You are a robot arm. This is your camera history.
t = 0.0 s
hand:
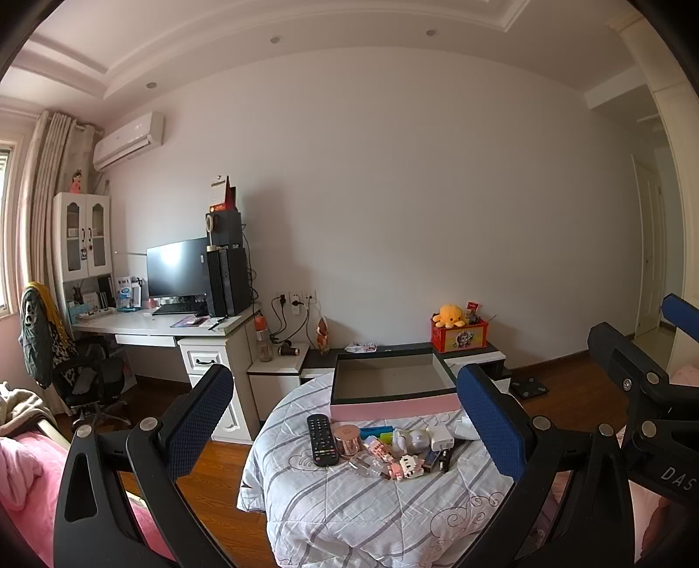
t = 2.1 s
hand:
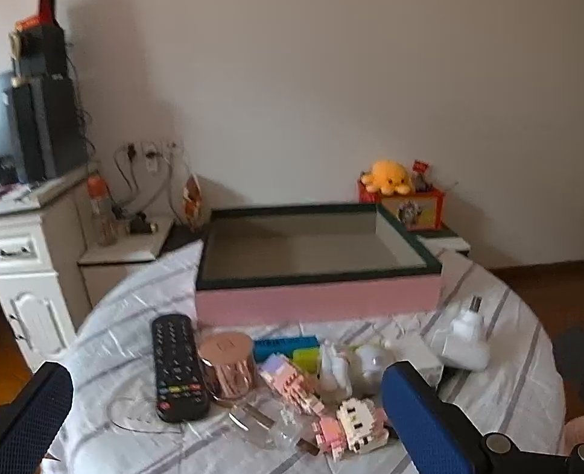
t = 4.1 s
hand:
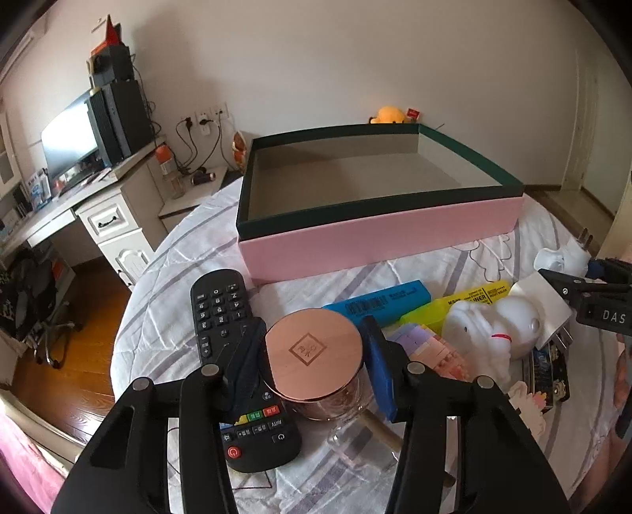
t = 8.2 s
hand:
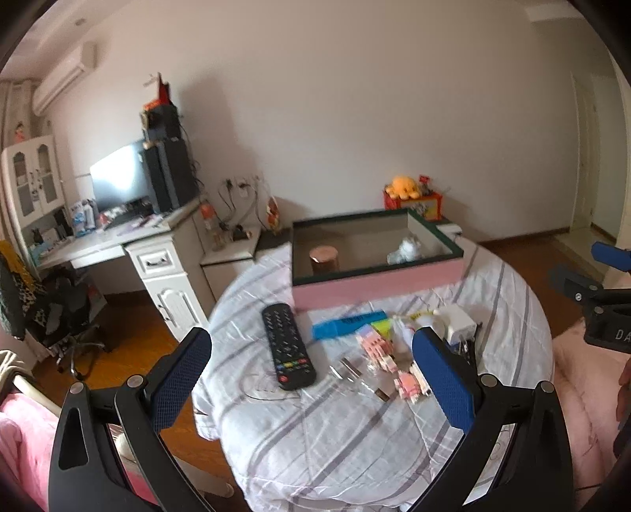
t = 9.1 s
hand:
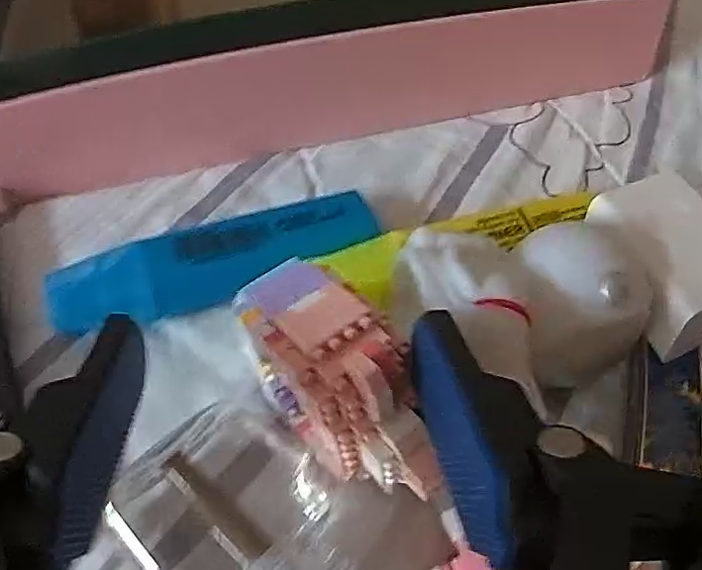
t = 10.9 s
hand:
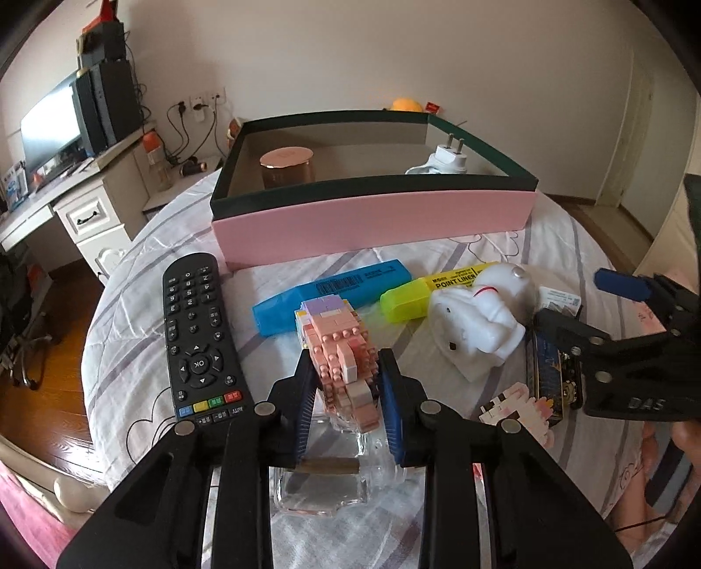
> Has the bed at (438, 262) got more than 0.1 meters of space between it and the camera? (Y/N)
Y
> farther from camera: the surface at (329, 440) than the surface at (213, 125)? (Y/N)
N
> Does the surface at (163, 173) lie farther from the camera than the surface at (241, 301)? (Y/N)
Y
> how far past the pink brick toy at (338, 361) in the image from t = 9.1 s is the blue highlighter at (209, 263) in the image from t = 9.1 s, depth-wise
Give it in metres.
0.05 meters
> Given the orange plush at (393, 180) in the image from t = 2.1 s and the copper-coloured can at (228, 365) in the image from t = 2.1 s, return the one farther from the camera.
the orange plush
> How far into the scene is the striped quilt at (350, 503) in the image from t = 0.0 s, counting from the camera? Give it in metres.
0.30 meters
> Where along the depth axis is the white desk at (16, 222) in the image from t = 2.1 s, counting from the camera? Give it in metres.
0.89 meters
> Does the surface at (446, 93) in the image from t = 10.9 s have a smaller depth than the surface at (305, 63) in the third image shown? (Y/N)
N
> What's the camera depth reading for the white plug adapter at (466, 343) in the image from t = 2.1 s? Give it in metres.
0.30 meters
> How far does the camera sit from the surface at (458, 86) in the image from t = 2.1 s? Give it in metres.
1.47 meters
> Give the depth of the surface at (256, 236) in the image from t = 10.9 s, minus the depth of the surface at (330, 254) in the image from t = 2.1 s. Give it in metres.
-0.37 meters
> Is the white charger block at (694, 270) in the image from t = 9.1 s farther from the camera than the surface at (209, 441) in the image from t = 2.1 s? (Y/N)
N
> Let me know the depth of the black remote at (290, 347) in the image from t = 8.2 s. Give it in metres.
0.28 meters
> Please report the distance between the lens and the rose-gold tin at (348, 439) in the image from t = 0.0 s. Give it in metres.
0.40 meters
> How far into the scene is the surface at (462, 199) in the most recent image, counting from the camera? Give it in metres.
0.19 meters
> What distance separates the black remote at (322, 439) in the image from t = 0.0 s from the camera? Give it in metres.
0.44 meters
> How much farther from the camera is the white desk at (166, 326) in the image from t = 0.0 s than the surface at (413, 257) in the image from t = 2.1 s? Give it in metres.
0.76 meters
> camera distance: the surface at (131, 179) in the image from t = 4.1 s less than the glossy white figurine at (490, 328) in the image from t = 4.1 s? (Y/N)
N
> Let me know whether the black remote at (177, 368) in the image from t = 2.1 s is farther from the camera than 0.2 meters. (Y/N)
Y
